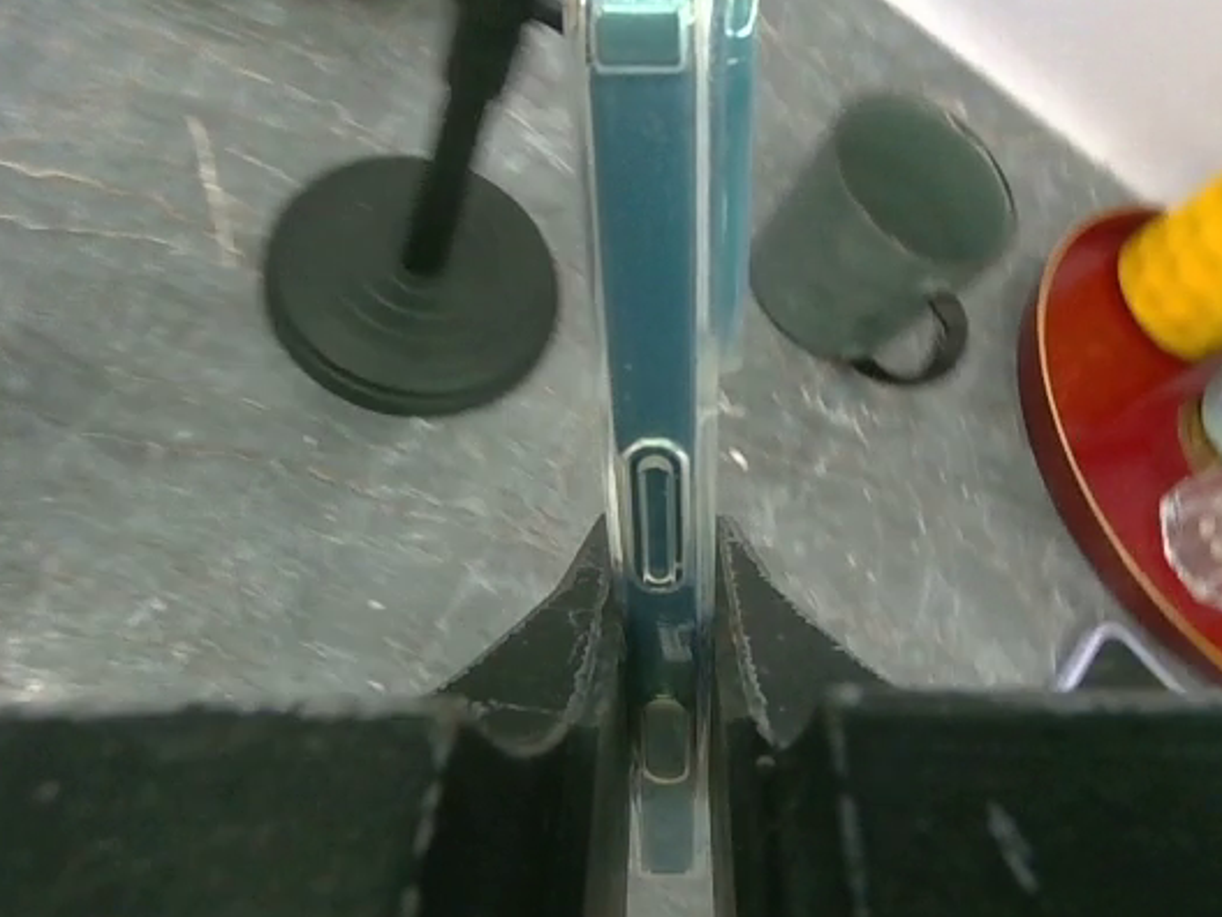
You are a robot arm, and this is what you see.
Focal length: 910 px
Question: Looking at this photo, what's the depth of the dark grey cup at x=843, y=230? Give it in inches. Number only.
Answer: 14.1

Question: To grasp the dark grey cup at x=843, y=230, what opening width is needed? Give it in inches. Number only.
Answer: 3.3

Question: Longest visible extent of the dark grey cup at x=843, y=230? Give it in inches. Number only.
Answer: 4.6

